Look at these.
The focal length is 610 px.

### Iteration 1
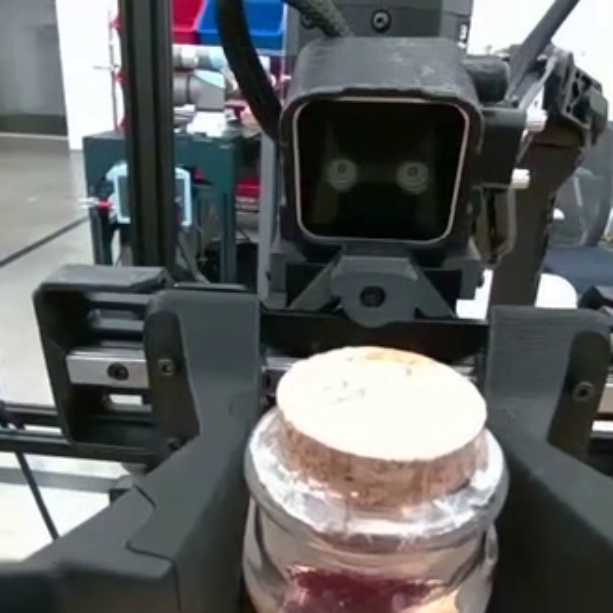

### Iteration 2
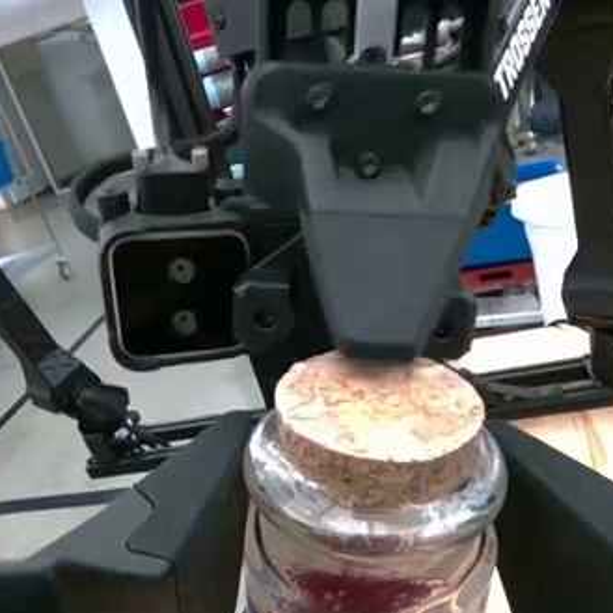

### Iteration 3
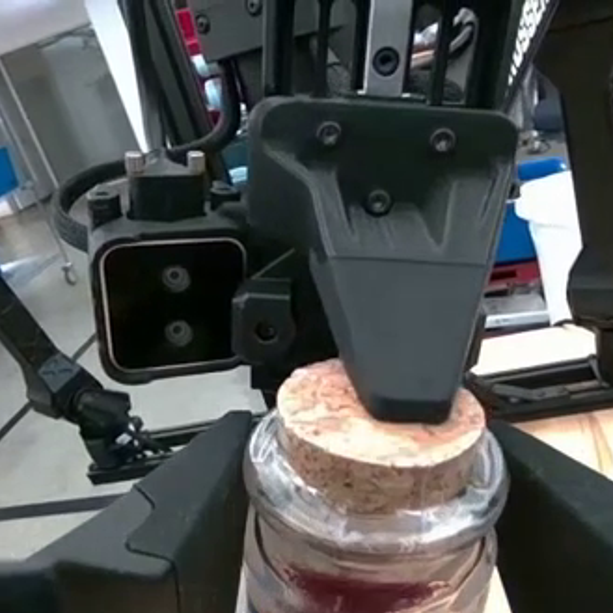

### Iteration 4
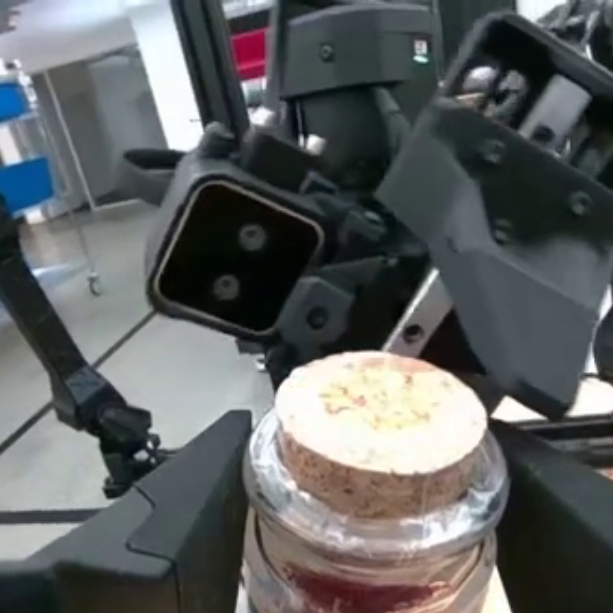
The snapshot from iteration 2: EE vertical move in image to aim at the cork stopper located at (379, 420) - Up.
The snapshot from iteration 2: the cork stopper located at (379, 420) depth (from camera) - 85 mm.
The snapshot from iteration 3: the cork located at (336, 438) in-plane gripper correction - Left by 7 mm; up by 15 mm.
